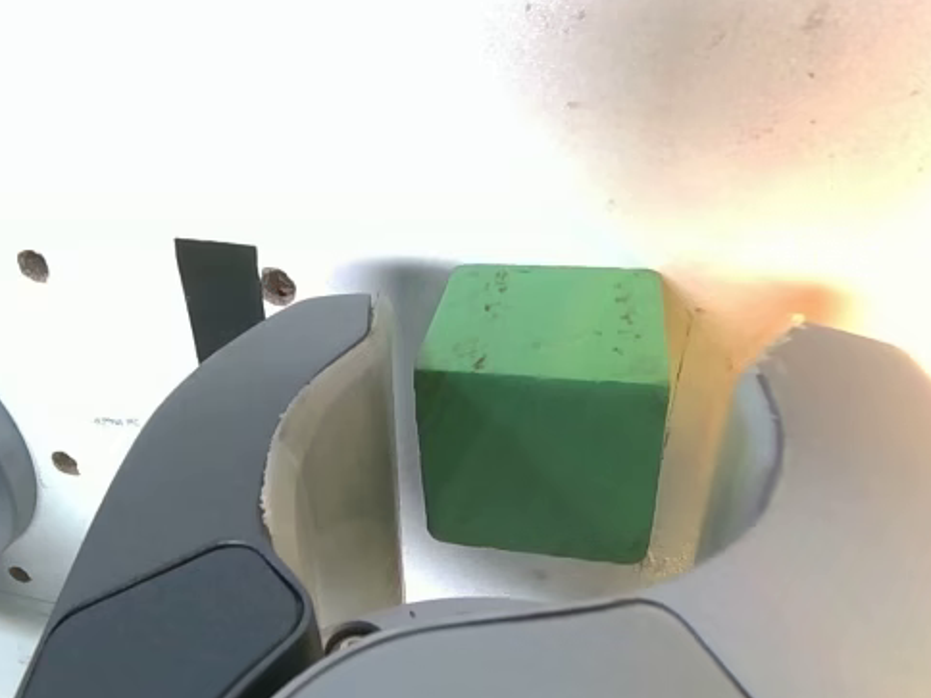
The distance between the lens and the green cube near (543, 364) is 12 centimeters.
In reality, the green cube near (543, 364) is 4 centimeters wide.
